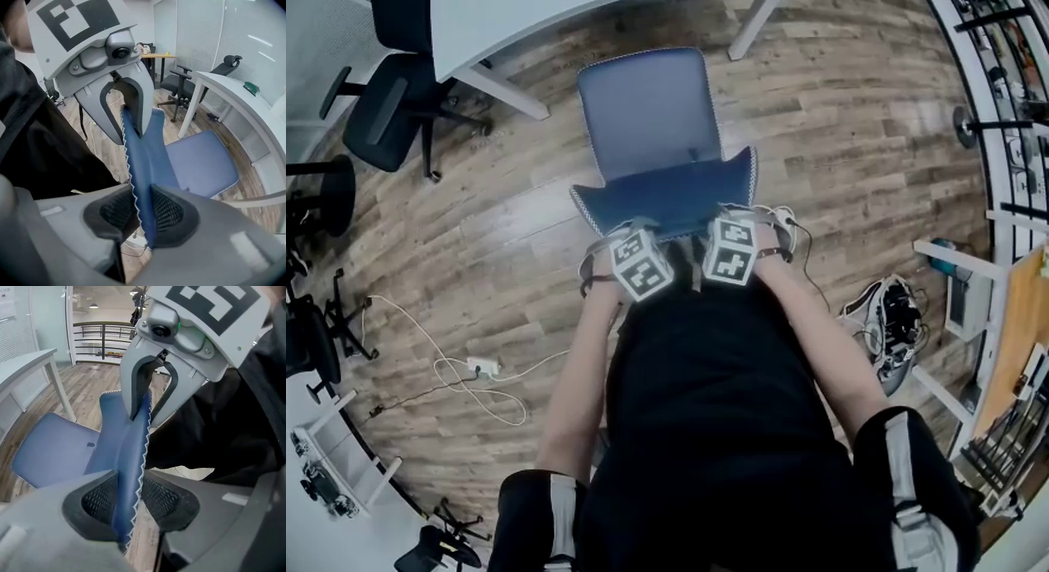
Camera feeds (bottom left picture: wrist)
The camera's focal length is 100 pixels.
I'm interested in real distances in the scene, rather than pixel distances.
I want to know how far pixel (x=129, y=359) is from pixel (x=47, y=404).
About 156.3cm
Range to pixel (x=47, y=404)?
About 91.6cm
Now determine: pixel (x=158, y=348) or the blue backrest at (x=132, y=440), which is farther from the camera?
The blue backrest at (x=132, y=440)
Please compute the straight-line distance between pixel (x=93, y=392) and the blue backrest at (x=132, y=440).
About 146.8cm
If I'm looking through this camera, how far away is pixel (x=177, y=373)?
About 9.4cm
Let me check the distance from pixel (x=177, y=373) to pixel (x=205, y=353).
About 3.6cm
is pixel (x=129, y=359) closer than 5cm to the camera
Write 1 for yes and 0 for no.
0
